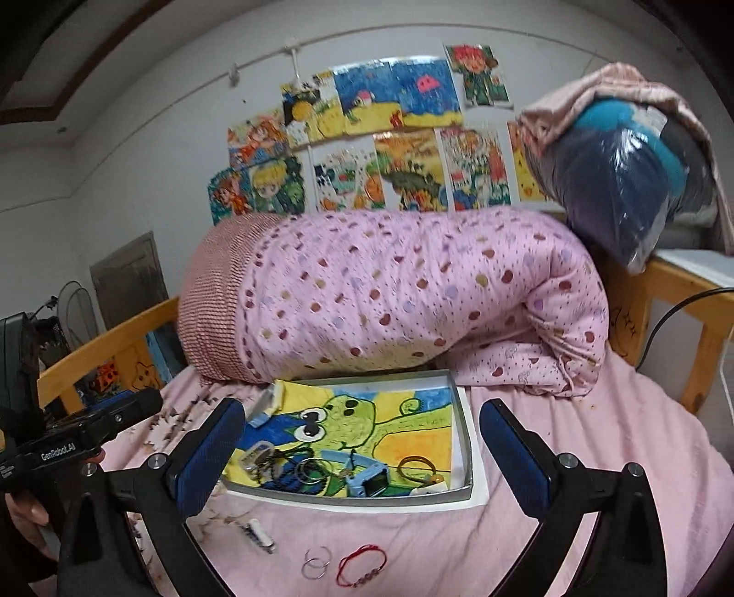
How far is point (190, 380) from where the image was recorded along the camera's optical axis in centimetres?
61.8

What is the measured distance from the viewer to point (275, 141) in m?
1.010

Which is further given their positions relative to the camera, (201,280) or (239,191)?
(239,191)

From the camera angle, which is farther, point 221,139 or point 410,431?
point 221,139

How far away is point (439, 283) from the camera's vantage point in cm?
40.1

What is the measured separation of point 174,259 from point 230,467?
1.348m

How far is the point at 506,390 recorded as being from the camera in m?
0.425

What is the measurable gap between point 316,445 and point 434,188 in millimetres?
1023

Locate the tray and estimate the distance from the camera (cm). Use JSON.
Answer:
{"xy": [458, 414], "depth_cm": 38.7}

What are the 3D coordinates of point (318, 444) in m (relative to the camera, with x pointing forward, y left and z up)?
(0.409, 0.068, -0.195)

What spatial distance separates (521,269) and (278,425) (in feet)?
1.544

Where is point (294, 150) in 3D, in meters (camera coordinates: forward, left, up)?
(1.022, 0.285, 0.719)

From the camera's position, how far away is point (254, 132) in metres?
1.002

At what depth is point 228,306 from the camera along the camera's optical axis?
0.544m

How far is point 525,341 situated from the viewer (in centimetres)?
43.8

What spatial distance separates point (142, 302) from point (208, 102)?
49.06 inches

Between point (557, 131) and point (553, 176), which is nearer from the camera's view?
point (557, 131)

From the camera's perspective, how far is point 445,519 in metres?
0.251
